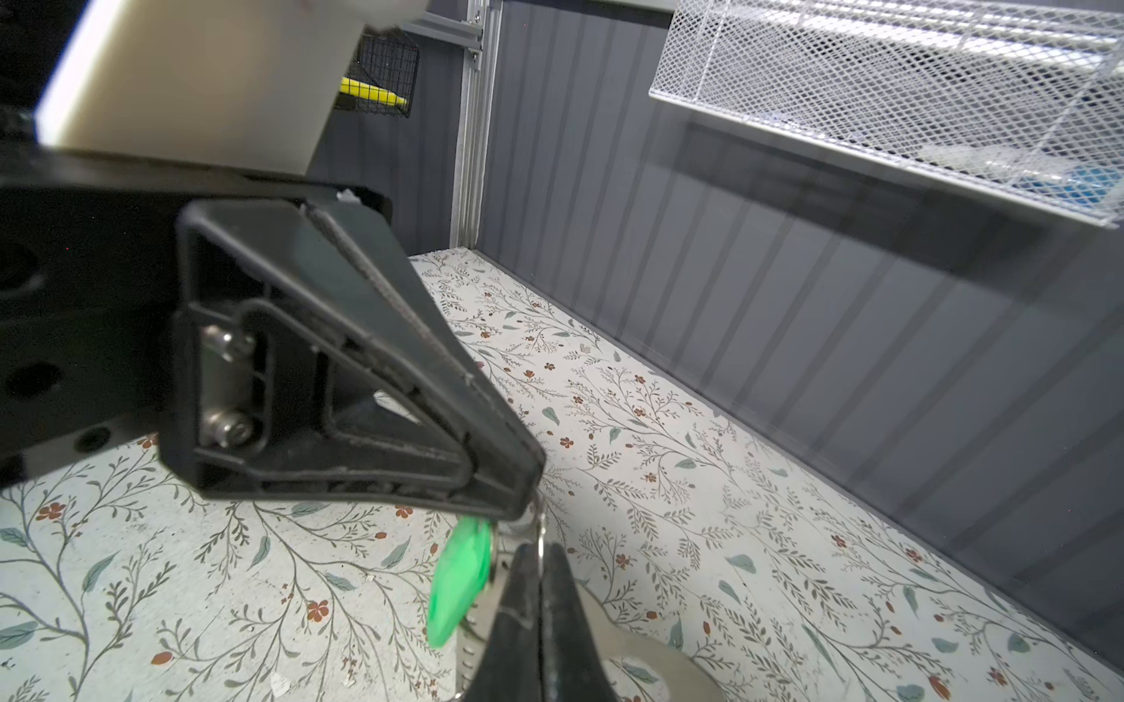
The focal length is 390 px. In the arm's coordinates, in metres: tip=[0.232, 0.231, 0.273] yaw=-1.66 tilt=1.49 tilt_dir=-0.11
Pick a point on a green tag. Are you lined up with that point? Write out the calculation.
Green tag: at (458, 584)
Where the gripper would land if it went straight down: below the image
Gap right in the image ≈ -0.018 m
Gap up in the image ≈ -0.004 m
Image right, in the arm's axes = (cos(yaw), sin(yaw)) = (cos(-1.66), sin(-1.66)) = (-0.089, -0.996)
Image up, in the arm's axes = (-sin(yaw), cos(yaw)) = (0.996, -0.089)
Move = gap right * image right + gap up * image up = -0.018 * (-0.089, -0.996) + (-0.004) * (0.996, -0.089) = (-0.002, 0.018) m
Target = tip + move = (0.232, 0.231) + (-0.002, 0.018) = (0.230, 0.249) m
Distance to move = sqrt((-0.002)^2 + 0.018^2) = 0.018 m
Lined up (within 0.02 m)? 0.018 < 0.02, so yes
